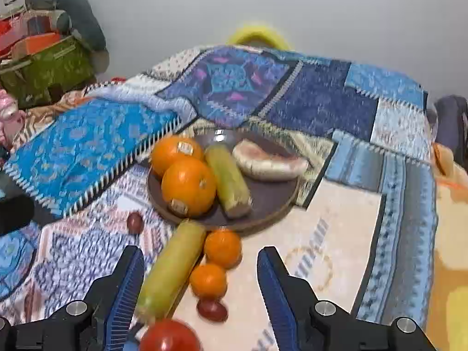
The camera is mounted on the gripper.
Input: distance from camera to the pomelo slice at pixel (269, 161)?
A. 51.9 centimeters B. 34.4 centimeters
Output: B. 34.4 centimeters
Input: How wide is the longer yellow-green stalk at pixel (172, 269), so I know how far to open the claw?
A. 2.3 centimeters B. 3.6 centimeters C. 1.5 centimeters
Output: B. 3.6 centimeters
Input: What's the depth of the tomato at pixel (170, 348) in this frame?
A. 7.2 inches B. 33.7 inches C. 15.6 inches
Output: A. 7.2 inches
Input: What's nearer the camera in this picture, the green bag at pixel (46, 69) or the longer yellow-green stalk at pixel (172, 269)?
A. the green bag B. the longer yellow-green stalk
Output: B. the longer yellow-green stalk
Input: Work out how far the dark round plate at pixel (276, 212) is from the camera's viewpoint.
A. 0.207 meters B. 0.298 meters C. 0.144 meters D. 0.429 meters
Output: B. 0.298 meters
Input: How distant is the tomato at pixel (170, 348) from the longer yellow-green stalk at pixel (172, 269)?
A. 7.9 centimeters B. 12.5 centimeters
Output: A. 7.9 centimeters
